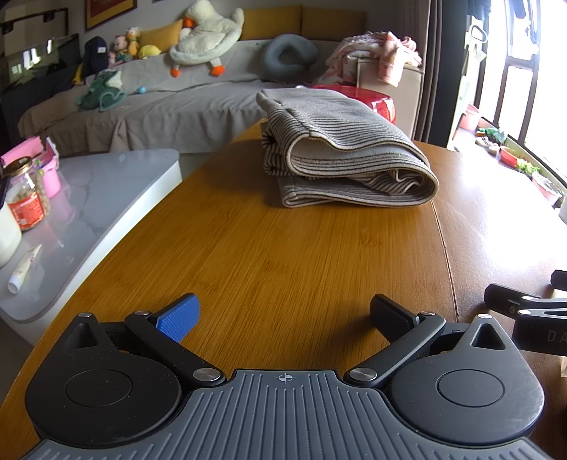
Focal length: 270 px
The honey-coloured bamboo-grain wooden table at (268, 254) is how far from the camera? (Unit: m) Reply in plain English.
0.191 m, roughly.
In the actual world, the honey-coloured bamboo-grain wooden table at (268, 254) is how far from the grey stone-look side table at (107, 191)? (Unit: m) Reply in plain English.
About 0.511 m apart.
How far back is the grey stone-look side table at (107, 191) relative to the surface at (146, 225), as seen by the camera? (Unit: m) Reply in plain English.
That's about 0.284 m.
How far does the camera sit from the surface at (313, 259)? (Unit: m) Reply in plain English.
Looks like 0.187 m.
Let me know the depth of the surface at (321, 265). (Unit: m) Reply in plain English.
I'd estimate 0.183 m.
Of the surface at (148, 257) and the surface at (437, 216), is the latter farther from the camera? Answer yes or no.
yes
